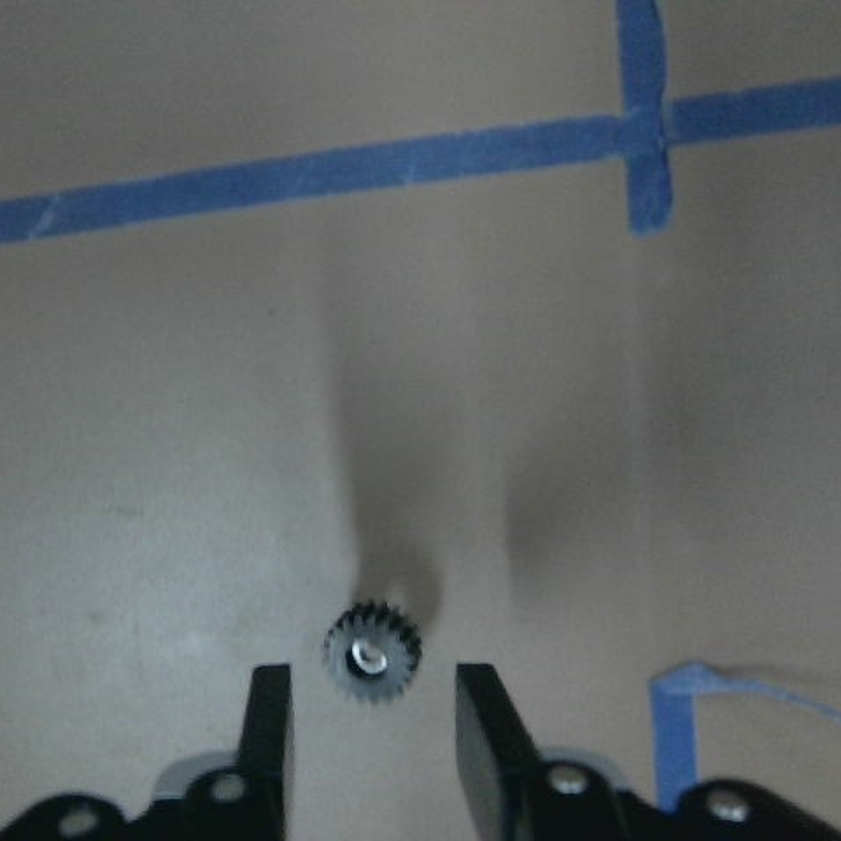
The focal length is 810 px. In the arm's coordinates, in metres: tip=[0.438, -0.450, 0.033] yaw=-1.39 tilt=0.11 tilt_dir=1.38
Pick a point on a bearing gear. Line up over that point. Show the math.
Bearing gear: at (374, 652)
Going straight down, the gripper lands at: (378, 652)
Error right in the picture ~ -0.001 m
Error up in the picture ~ -0.001 m
Picture right, in the arm's axes = (cos(yaw), sin(yaw)) = (cos(-1.39), sin(-1.39)) = (0.180, -0.984)
Picture up, in the arm's axes = (-sin(yaw), cos(yaw)) = (0.984, 0.180)
Move = error right * picture right + error up * picture up = -0.001 * (0.180, -0.984) + (-0.001) * (0.984, 0.180) = (-0.001, 0.001) m
Target = tip + move = (0.438, -0.450) + (-0.001, 0.001) = (0.437, -0.449) m
Length of the move = sqrt((-0.001)**2 + 0.001**2) = 0.001 m
Lined up before moving (within 0.02 m)? 0.001 < 0.02, so yes
